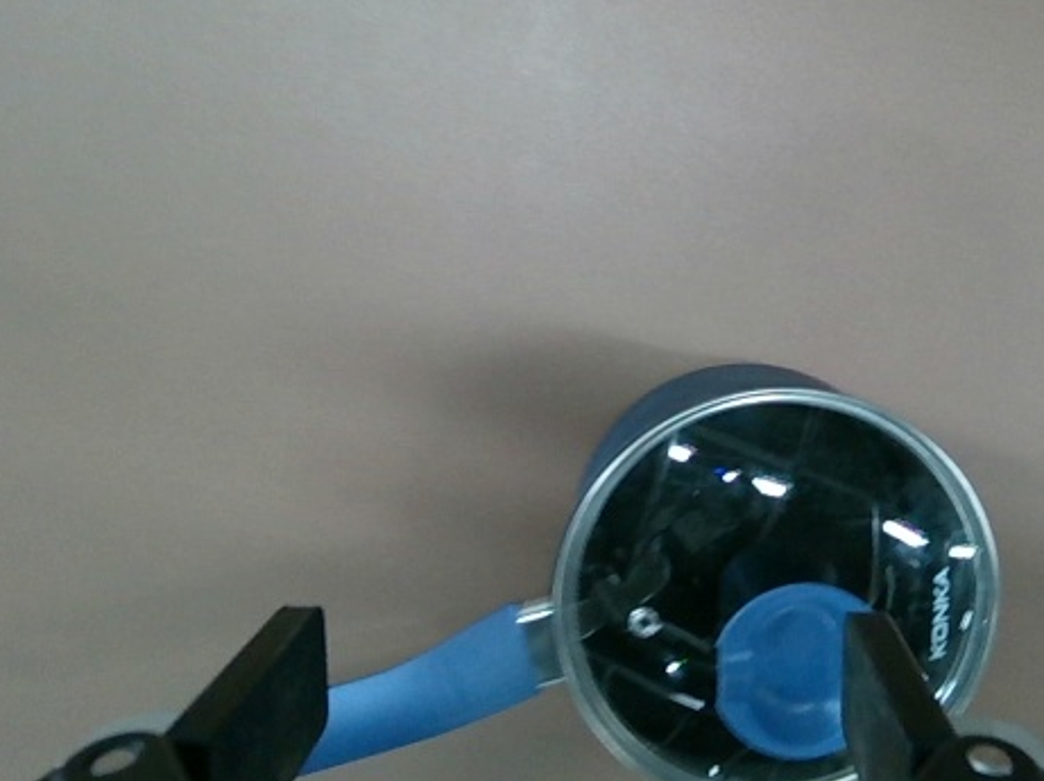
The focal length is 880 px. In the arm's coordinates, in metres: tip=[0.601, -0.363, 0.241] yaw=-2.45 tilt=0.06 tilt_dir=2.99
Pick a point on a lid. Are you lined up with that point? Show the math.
Lid: pixel (773, 515)
Going straight down, the gripper lands at: (598, 356)
Gap right in the image ~ 0.067 m
Gap up in the image ~ -0.049 m
Image right, in the arm's axes = (cos(yaw), sin(yaw)) = (cos(-2.45), sin(-2.45)) = (-0.770, -0.638)
Image up, in the arm's axes = (-sin(yaw), cos(yaw)) = (0.638, -0.770)
Move = gap right * image right + gap up * image up = 0.067 * (-0.770, -0.638) + (-0.049) * (0.638, -0.770) = (-0.083, -0.005) m
Goal = tip + move = (0.601, -0.363) + (-0.083, -0.005) = (0.518, -0.368) m
Distance to move = sqrt((-0.083)**2 + (-0.005)**2) = 0.083 m
Lined up (within 0.02 m)? 0.083 >= 0.02, so no
